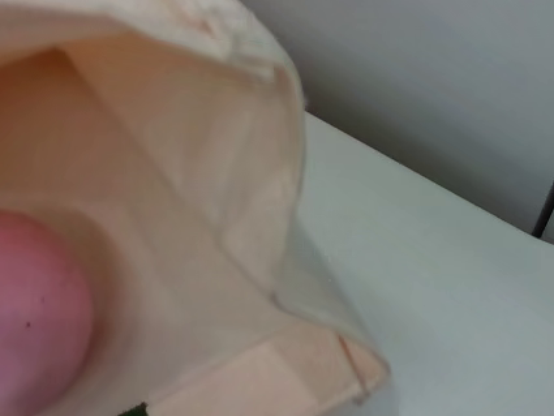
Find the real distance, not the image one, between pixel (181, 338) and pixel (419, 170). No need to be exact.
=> Looks like 15 cm.
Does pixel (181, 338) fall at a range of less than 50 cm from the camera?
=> yes
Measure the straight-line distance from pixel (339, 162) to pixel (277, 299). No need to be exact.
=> I'd say 7 cm.
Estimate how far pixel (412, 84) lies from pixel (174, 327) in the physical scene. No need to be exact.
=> It's about 14 cm.
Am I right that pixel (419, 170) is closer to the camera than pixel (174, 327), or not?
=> no
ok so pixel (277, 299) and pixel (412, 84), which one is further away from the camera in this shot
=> It's pixel (412, 84).
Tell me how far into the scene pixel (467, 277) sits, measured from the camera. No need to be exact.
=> 29 cm, roughly.
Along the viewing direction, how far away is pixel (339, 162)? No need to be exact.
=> Depth: 32 cm.
